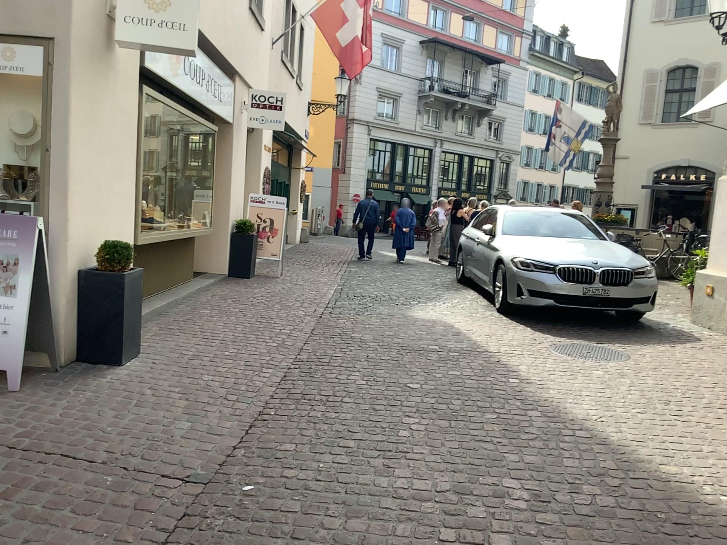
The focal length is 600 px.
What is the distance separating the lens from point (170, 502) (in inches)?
105

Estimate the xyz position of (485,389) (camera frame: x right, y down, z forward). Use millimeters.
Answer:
(939, 852, 4430)

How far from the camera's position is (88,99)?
429cm

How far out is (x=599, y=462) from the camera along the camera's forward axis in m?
3.19

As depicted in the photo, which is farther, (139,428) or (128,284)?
(128,284)

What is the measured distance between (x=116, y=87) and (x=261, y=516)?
350cm

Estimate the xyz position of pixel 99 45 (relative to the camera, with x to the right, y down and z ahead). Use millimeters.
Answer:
(-1843, -1623, 4309)

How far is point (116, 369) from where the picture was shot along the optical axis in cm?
435

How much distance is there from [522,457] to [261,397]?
1.75 m

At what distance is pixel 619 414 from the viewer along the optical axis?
12.9 ft

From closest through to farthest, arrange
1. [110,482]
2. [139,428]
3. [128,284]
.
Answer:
[110,482] → [139,428] → [128,284]

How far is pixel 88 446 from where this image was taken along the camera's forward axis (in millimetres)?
3111

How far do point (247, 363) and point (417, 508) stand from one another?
2.44 metres

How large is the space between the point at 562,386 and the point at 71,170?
3.87 metres

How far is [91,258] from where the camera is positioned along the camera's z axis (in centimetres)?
451

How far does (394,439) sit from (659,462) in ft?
4.63

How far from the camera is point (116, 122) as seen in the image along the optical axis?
4.68 m

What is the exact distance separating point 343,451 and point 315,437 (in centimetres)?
25

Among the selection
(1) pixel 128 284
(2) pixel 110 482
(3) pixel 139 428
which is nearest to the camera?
(2) pixel 110 482

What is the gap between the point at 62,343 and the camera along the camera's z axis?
14.1ft

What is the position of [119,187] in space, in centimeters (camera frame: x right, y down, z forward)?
(-191, -69, 484)

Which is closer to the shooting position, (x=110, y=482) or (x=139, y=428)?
(x=110, y=482)
